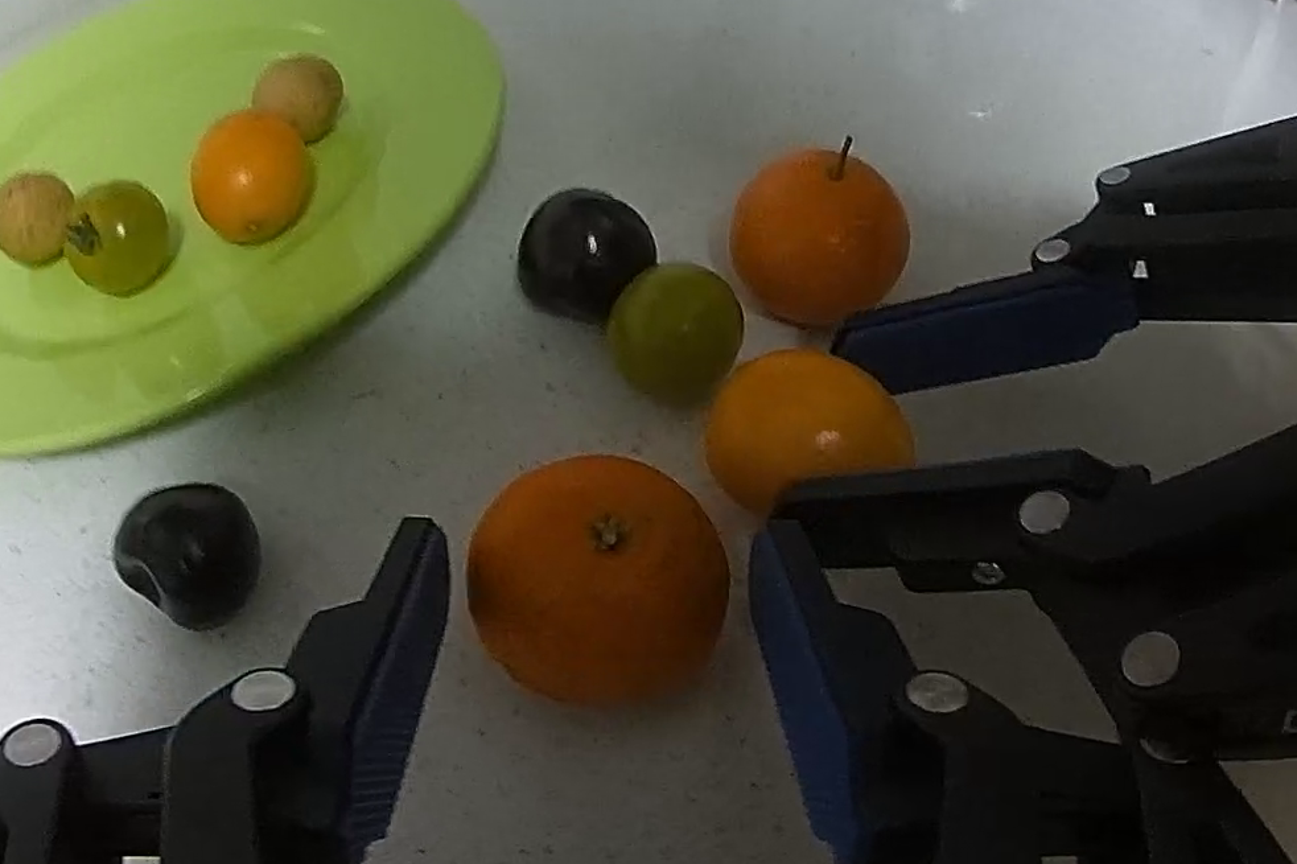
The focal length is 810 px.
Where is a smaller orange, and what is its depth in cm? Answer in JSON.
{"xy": [798, 427], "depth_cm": 12.8}
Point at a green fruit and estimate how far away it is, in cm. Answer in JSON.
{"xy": [675, 329], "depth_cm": 14.9}
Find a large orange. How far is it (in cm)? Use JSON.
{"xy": [596, 577], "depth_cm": 10.7}
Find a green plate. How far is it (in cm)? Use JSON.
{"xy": [370, 175], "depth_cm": 19.7}
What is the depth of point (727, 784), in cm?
11.4
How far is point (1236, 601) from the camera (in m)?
0.063
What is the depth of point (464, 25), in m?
0.233
